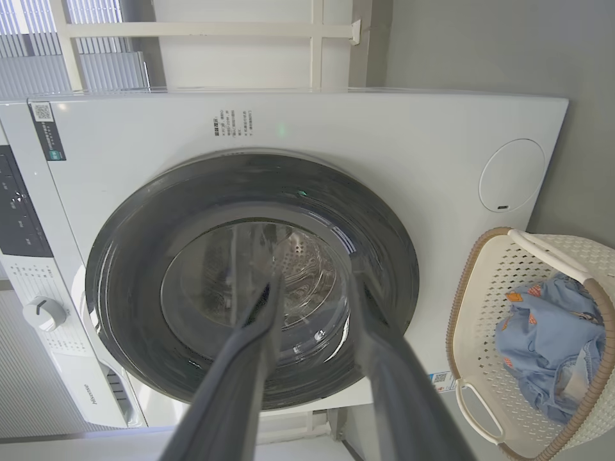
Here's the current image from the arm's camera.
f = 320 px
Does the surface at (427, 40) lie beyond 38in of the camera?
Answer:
No
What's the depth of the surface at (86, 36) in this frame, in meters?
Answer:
Around 0.867m.
